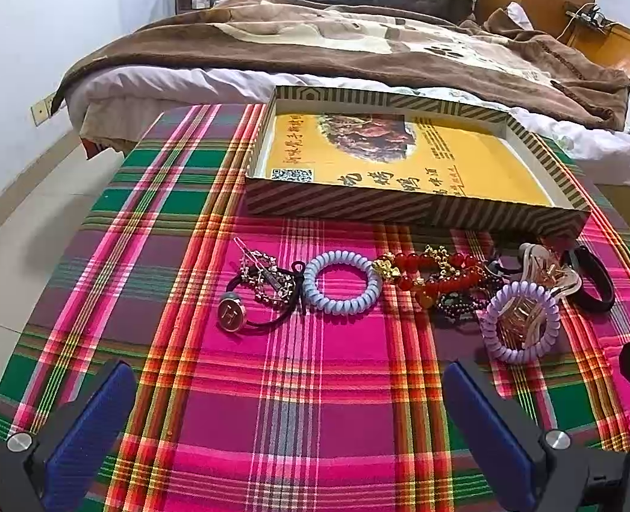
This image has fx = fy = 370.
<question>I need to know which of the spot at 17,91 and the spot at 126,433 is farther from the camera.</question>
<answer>The spot at 17,91</answer>
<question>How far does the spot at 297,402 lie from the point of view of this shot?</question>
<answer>Roughly 18.7 cm</answer>
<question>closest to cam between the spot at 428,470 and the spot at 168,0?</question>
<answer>The spot at 428,470</answer>
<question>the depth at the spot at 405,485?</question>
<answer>Roughly 15.4 cm</answer>
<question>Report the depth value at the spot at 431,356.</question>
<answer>Roughly 21.1 cm</answer>
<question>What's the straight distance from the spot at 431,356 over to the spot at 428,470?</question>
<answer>Roughly 7.1 cm</answer>
